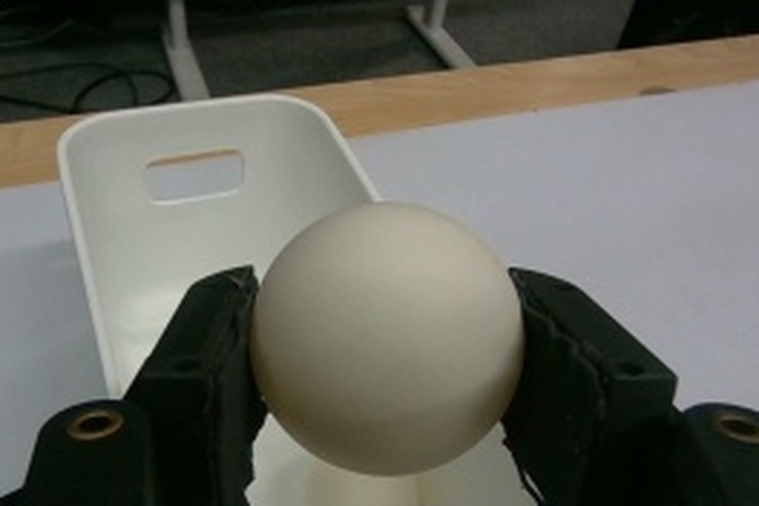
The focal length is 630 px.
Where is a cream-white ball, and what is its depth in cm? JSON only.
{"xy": [386, 406], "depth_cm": 8.3}
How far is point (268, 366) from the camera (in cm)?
9.0
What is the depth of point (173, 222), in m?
0.27
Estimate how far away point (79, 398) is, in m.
0.26
